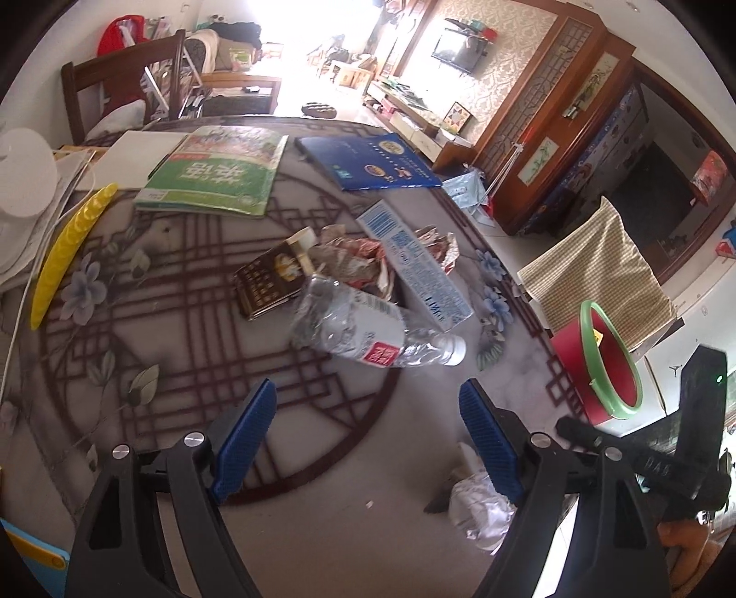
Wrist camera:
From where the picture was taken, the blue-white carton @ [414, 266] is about 26.9 cm away.
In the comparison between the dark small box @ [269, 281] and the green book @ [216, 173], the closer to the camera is the dark small box.
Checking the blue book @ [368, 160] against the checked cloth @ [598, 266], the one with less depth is the blue book.
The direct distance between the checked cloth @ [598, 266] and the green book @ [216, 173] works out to 91.3 cm.
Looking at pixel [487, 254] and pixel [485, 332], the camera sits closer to pixel [485, 332].
